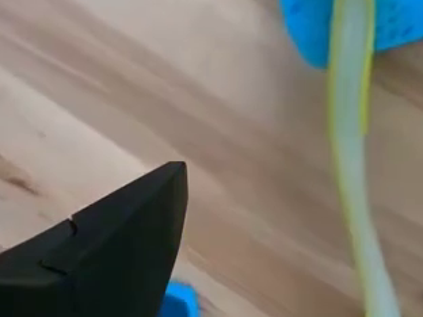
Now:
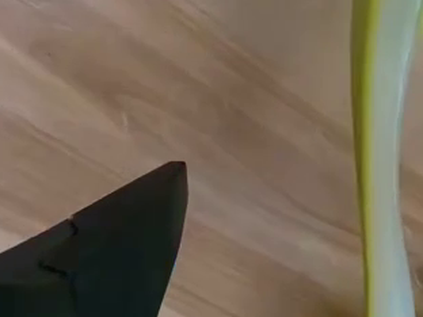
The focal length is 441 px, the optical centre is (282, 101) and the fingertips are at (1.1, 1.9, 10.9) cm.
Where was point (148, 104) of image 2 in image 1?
[232, 172]
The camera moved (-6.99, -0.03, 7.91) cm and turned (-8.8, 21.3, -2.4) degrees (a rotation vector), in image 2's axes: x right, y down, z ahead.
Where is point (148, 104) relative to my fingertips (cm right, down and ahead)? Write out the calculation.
Match in image 1: (232, 172)
Lens distortion: small
Without the rotation = (232, 172) rotated by (8.8, -21.3, 2.4) degrees = (50, 101)
Shift in x = 50 − 148 = -98 px
Pixels from centre = 50 − 282 = -232 px
Depth = (focal length × move right − pixels from centre × move ahead) / shift = (441 × (-6.99) − (-232) × 7.91) / (-98) = (-3082.59 − (-1835.12)) / (-98) = -1247.47 / (-98) = 12.7 cm
Right of the camera = (x − centre x) × depth / focal length = (148 − 282) × 12.7 / 441 = -3.9 cm
Down from the camera = (y − centre y) × depth / focal length = (104 − 101) × 12.7 / 441 = 0.1 cm
Offset = (right, down, depth) − fingertips = (-3.9, 0.1, 12.7) − (1.1, 1.9, 10.9) = (-5.0, -1.8, 1.8) cm
Is that point where the fingertips would close? no
